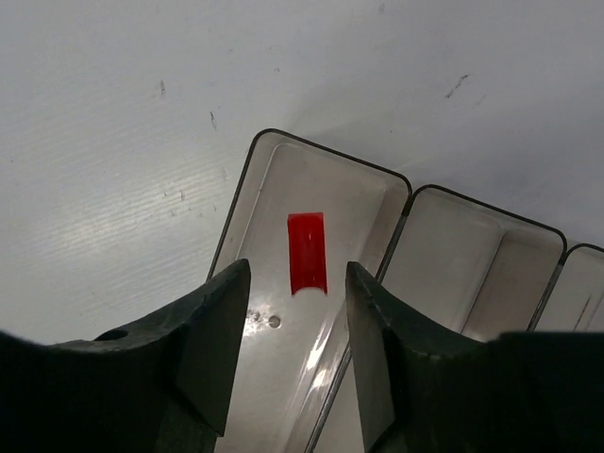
Relative to the tray at pixel (327, 152), the gripper is on the left.
In image terms, the vertical direction the red brick at pixel (307, 251) must move to reach the tray at pixel (327, 152) is up.
